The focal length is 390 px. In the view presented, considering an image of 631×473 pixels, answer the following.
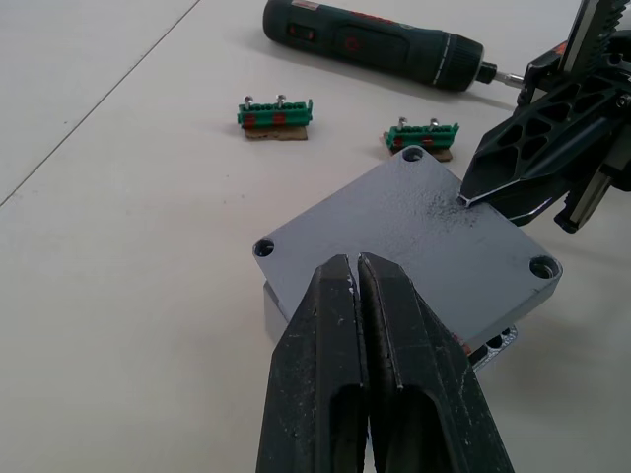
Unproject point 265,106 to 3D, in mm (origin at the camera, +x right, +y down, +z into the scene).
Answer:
(-33, -82, 248)

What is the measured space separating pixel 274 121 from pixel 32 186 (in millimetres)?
147

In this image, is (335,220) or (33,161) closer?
(335,220)

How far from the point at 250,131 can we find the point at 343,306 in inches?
8.31

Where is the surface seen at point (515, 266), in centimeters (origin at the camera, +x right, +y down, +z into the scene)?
(6.1, 1.0, 11.8)

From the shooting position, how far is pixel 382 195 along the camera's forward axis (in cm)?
14.2

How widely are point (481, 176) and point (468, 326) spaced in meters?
0.055

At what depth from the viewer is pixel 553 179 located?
13.2 cm

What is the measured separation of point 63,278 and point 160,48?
0.692 feet

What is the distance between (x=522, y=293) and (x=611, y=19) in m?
0.111

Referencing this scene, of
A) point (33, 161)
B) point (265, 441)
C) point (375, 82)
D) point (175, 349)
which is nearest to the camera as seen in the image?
point (265, 441)

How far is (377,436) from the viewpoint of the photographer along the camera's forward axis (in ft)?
0.202

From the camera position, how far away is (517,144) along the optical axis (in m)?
0.134

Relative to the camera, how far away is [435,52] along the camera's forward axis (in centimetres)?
27.9

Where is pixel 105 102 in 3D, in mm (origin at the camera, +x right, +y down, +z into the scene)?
(-147, -92, 266)

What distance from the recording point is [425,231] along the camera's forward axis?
0.430 ft

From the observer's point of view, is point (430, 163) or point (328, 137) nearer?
point (430, 163)

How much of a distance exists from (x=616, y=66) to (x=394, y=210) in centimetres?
10.5

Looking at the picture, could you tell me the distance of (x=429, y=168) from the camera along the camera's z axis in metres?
0.143

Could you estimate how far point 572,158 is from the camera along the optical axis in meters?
0.130

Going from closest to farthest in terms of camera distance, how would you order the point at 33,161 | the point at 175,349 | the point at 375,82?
the point at 175,349, the point at 33,161, the point at 375,82

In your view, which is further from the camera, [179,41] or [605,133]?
[179,41]

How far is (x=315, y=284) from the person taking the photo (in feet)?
0.260
